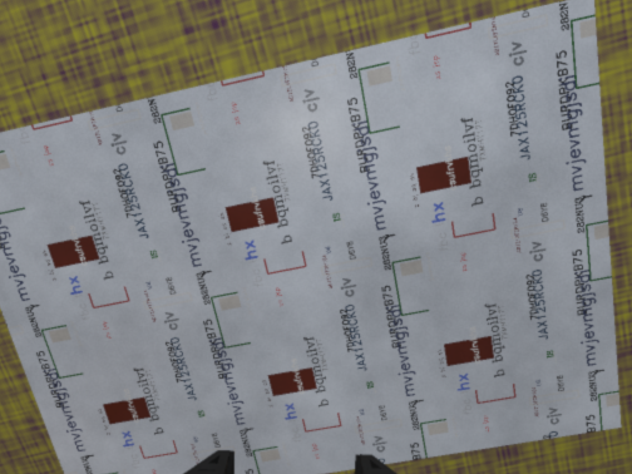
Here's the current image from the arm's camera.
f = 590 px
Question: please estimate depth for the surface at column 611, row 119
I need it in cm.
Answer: 26.7 cm

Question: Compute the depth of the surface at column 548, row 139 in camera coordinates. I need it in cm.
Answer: 26.9 cm

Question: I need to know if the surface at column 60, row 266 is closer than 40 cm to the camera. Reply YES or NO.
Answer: YES

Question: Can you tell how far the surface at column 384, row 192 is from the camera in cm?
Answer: 27.5 cm

